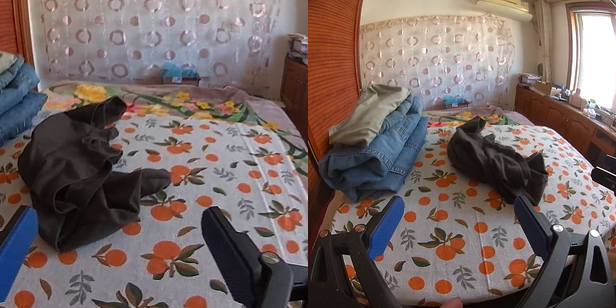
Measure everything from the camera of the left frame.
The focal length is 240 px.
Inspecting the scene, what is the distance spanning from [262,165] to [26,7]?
1375 mm

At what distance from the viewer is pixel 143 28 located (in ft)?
6.224

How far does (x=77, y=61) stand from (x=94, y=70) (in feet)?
0.626

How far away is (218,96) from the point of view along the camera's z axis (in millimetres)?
1480

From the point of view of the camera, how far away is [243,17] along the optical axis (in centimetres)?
178.8

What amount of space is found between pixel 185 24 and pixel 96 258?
6.764ft

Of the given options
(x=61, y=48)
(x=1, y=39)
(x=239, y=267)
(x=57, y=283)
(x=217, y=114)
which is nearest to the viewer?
(x=239, y=267)

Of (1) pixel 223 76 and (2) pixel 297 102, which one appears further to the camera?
(1) pixel 223 76

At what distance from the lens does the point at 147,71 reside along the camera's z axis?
211.4 cm

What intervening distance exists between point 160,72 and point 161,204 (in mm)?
1928

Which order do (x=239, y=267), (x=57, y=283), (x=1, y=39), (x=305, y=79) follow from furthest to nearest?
(x=305, y=79), (x=1, y=39), (x=57, y=283), (x=239, y=267)

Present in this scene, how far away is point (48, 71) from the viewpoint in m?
2.122

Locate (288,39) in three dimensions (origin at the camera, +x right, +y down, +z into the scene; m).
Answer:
(1.350, -1.069, 1.851)

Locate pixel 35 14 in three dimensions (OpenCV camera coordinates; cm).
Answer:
(-107.4, -133.2, 176.1)

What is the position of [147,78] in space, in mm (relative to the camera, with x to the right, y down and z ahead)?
(-47, -702, 2153)

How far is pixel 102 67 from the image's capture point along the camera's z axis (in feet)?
6.879

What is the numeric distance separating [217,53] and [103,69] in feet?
3.508

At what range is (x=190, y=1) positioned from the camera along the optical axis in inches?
68.72

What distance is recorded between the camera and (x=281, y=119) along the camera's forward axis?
1.267 metres

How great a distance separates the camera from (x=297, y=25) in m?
1.780

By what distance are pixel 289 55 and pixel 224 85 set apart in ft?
2.437

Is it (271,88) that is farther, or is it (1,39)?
(271,88)

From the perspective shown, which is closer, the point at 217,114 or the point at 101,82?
the point at 217,114
